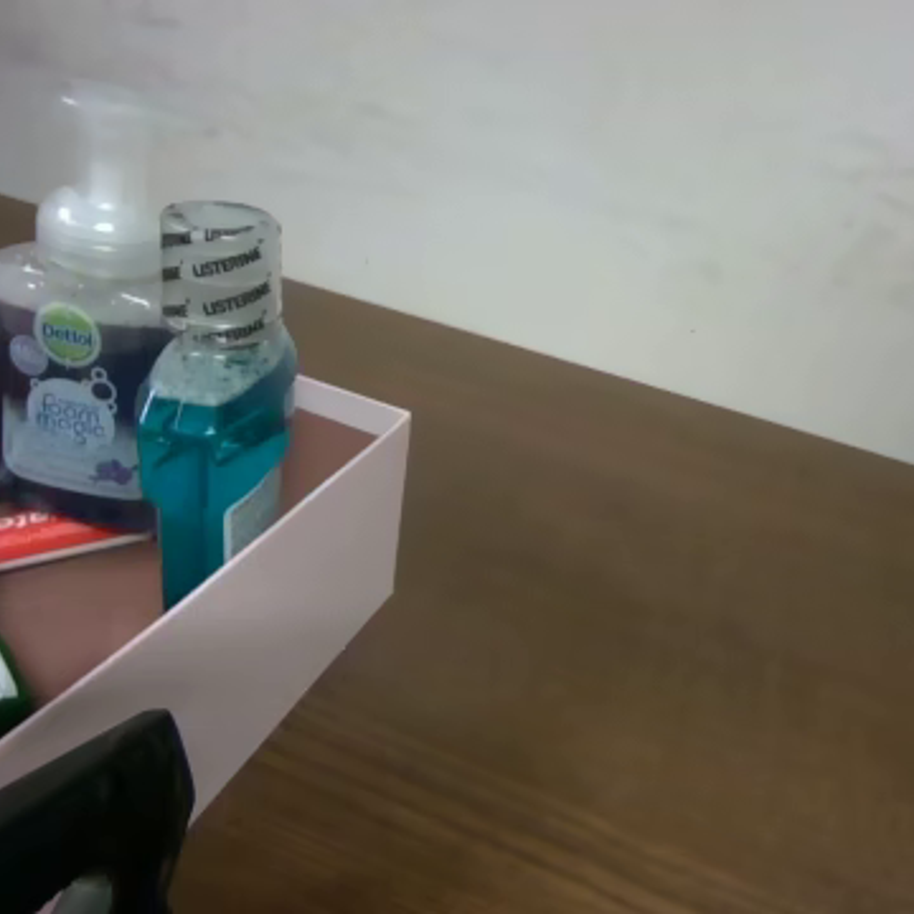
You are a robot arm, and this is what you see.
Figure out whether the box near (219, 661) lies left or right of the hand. left
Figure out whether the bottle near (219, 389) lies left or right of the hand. left
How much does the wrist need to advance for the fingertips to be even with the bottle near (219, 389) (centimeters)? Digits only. 14.5
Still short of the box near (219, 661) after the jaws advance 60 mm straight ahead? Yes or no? Yes.
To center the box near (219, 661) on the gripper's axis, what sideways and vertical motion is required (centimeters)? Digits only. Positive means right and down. -10.7, 8.3
